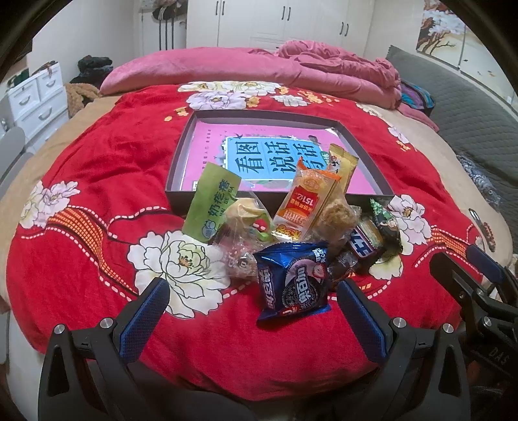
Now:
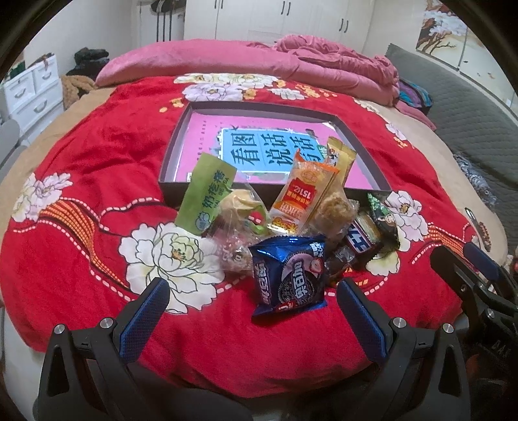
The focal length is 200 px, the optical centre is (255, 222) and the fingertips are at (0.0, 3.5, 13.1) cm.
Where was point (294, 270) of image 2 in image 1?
[297, 275]
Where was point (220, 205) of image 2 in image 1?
[226, 213]
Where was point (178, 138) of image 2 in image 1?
[183, 147]
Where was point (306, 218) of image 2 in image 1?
[309, 225]
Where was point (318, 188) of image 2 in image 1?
[320, 196]
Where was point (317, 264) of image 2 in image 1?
[320, 269]
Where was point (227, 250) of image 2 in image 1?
[233, 257]
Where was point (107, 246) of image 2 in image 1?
[116, 253]
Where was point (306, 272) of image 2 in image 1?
[309, 277]
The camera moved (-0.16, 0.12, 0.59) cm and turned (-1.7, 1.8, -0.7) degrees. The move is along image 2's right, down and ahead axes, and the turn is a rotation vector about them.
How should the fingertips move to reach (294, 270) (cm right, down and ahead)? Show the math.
In image 1: (297, 275)
Lens distortion: small
Without the rotation = (297, 275) rotated by (1.7, -1.8, 0.7) degrees = (290, 269)
Disparity in x = 290 − 294 = -4 px, too small to triangulate
Estimated depth ≈ 14.5 cm
Right of the camera = (x − centre x) × depth / focal length = (294 − 255) × 14.5 / 200 = 2.8 cm
Down from the camera = (y − centre y) × depth / focal length = (270 − 222) × 14.5 / 200 = 3.5 cm
Offset = (right, down, depth) − fingertips = (2.8, 3.5, 14.5) − (0.0, 3.5, 13.1) = (2.8, 0.0, 1.4) cm
Would the fingertips close on that exact spot? maybe
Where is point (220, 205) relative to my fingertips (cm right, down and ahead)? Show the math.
In image 1: (226, 213)
Lens distortion: small
Without the rotation = (226, 213) rotated by (1.7, -1.8, 0.7) degrees = (220, 207)
Disparity in y = 207 − 205 = 2 px, too small to triangulate
Estimated depth ≈ 17.9 cm
Right of the camera = (x − centre x) × depth / focal length = (220 − 255) × 17.9 / 200 = -3.1 cm
Down from the camera = (y − centre y) × depth / focal length = (205 − 222) × 17.9 / 200 = -1.5 cm
Offset = (right, down, depth) − fingertips = (-3.1, -1.5, 17.9) − (0.0, 3.5, 13.1) = (-3.1, -5.0, 4.8) cm
Would the fingertips close on that exact spot? no
